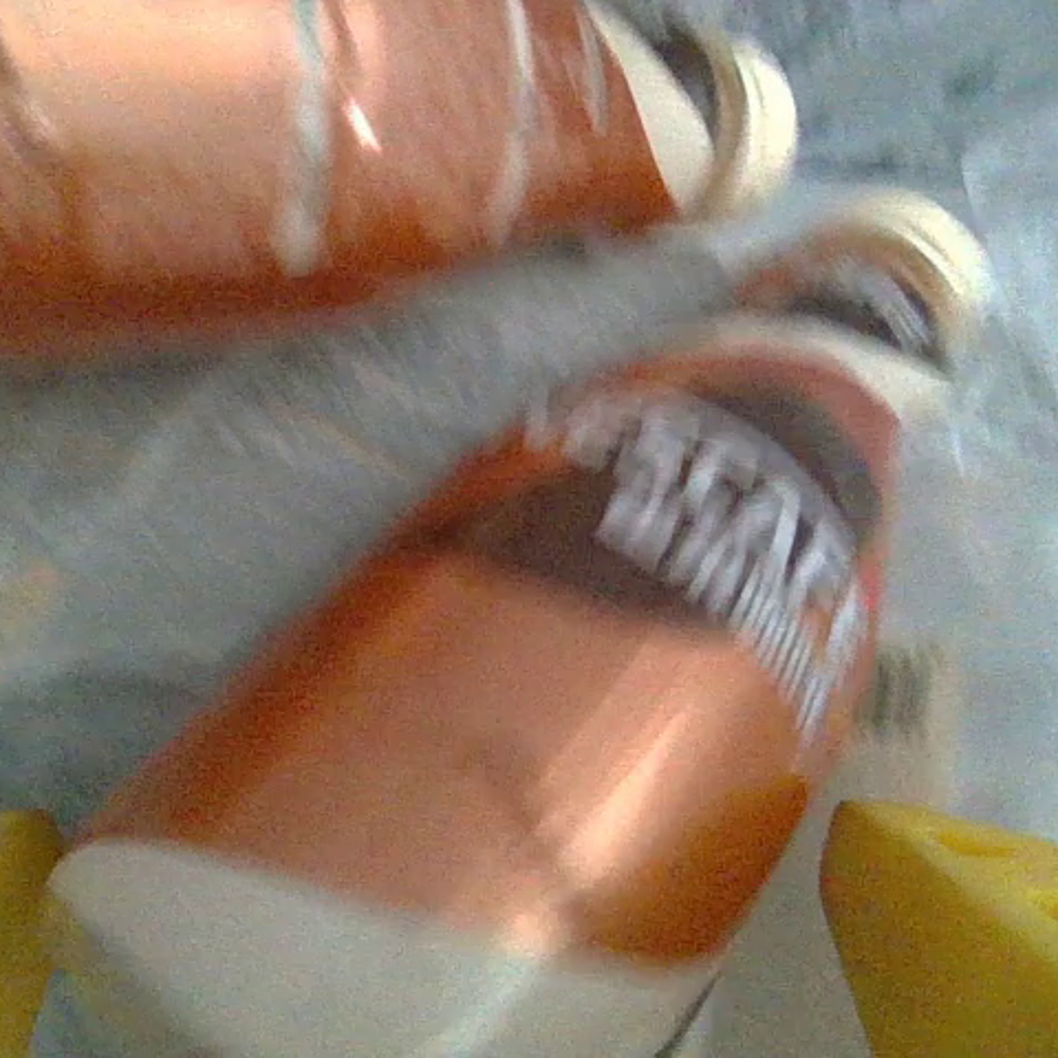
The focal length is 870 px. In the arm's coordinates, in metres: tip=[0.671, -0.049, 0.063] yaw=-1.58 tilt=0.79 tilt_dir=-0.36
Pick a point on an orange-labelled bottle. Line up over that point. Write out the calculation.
Orange-labelled bottle: at (483, 772)
Where the gripper would land: (439, 855)
Gap right in the image ≈ -0.006 m, ignoring height (the point only appears right of the landing spot because of the viewpoint)
Gap up in the image ≈ 0.008 m
Image right, in the arm's axes = (cos(yaw), sin(yaw)) = (cos(-1.58), sin(-1.58)) = (-0.009, -1.000)
Image up, in the arm's axes = (-sin(yaw), cos(yaw)) = (1.000, -0.009)
Move = gap right × image right + gap up × image up = -0.006 × (-0.009, -1.000) + 0.008 × (1.000, -0.009) = (0.008, 0.006) m
New position = tip + move = (0.671, -0.049) + (0.008, 0.006) = (0.679, -0.043) m
Length of the move = √(0.008² + 0.006²) = 0.010 m
Lined up to begin with (within 0.02 m)? 0.010 < 0.02, so yes
